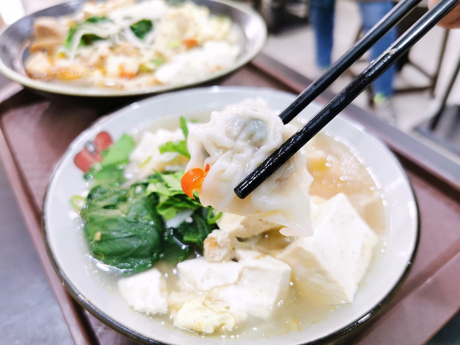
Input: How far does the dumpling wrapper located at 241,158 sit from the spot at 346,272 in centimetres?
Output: I get 7.4 cm.
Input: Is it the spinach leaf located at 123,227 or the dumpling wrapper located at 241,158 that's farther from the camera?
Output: The spinach leaf is the more distant one.
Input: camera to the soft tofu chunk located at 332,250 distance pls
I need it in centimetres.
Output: Roughly 19.9 cm from the viewpoint.
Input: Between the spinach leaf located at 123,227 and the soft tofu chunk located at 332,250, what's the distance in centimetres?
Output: Somewhere around 10.0 cm.
